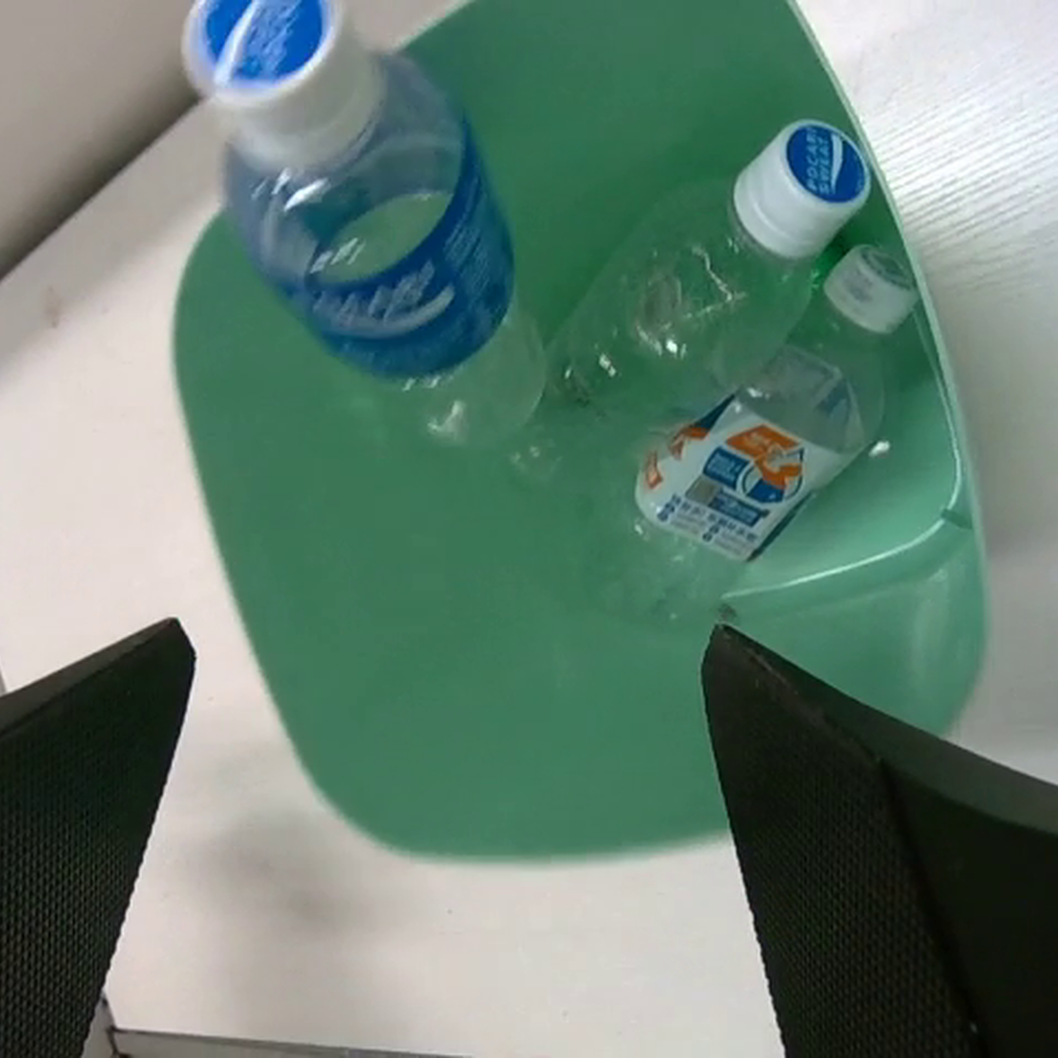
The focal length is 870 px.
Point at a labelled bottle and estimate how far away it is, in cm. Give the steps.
Location: (364, 214)
Edges: (252, 257), (484, 168)
Size in pixels = √((484 − 252)² + (257 − 168)²) = 248 px
Actual size ≈ 5.8 cm
Distance from the camera = focal length × actual size / size in pixels = 870 × 5.8 / 248 = 20.3 cm
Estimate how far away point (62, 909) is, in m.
0.106
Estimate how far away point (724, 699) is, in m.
0.136
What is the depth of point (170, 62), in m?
0.557
